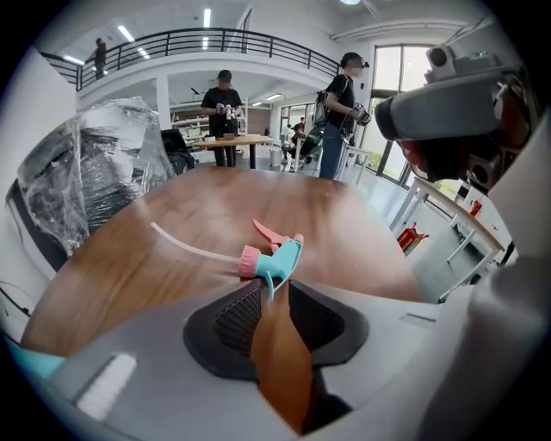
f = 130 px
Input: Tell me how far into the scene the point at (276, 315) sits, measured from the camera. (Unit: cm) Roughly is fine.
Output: 10cm
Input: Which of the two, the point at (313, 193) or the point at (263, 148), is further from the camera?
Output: the point at (263, 148)
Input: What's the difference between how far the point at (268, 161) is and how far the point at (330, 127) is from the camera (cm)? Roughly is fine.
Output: 219cm
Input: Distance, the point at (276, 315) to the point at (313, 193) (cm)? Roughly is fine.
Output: 26cm
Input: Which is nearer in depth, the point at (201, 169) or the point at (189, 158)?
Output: the point at (201, 169)
